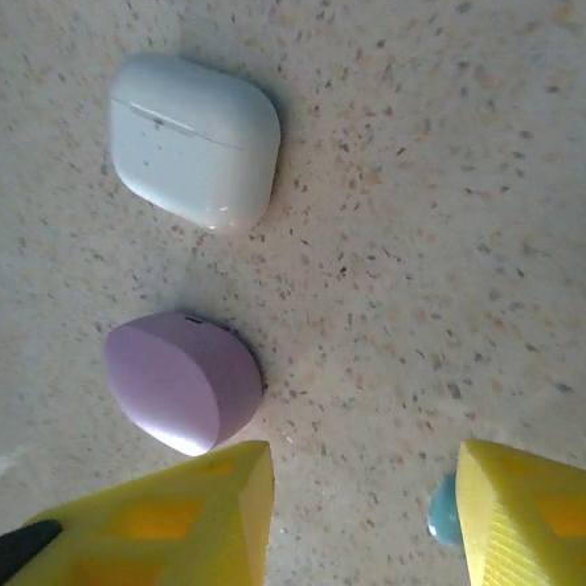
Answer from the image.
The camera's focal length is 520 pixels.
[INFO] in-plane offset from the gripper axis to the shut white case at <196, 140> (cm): left by 4, up by 4
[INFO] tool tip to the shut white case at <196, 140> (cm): 9
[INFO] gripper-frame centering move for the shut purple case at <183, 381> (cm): left by 6, down by 3
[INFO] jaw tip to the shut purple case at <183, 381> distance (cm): 9
